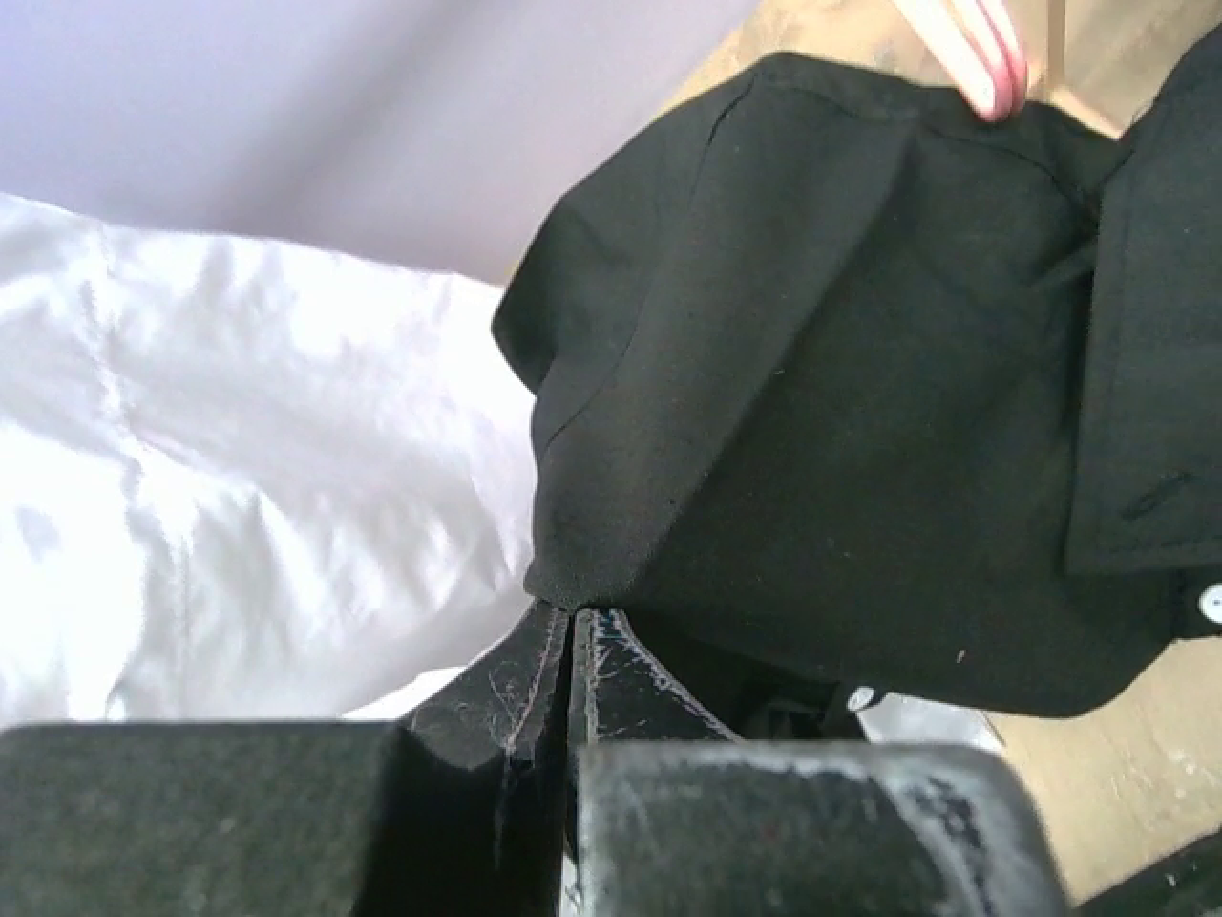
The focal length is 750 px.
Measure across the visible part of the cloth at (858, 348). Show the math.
Real size ≈ 16.2 cm
Edge pixels: (858, 71), (858, 682)
Size in pixels = 682 - 71 = 611 px
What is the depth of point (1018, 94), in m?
0.201
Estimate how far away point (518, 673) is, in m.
0.093
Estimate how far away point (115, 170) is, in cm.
53.6
